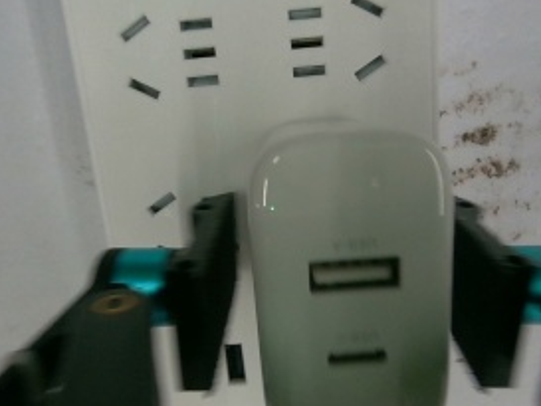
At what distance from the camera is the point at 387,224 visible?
71mm

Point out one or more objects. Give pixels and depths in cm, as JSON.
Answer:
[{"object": "white USB charger", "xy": [347, 282], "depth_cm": 7.3}]

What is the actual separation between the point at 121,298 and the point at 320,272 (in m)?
0.032

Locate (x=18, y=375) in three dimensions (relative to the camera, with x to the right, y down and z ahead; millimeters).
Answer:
(-33, 23, 57)

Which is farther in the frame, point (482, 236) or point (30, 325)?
point (30, 325)

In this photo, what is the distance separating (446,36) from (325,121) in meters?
0.054

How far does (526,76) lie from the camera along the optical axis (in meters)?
0.124

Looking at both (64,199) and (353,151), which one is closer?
(353,151)

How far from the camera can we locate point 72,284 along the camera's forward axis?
0.490 ft

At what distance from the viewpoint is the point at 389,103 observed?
0.333ft

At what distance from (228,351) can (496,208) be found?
9.3cm

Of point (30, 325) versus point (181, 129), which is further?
point (30, 325)

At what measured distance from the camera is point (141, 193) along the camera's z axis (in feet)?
0.361

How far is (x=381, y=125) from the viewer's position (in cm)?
10.3

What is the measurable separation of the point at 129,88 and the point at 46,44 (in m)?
0.047

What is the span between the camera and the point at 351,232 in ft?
0.234

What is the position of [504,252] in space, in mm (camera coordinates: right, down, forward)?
(41, 9, 74)

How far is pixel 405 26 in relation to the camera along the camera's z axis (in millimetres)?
97
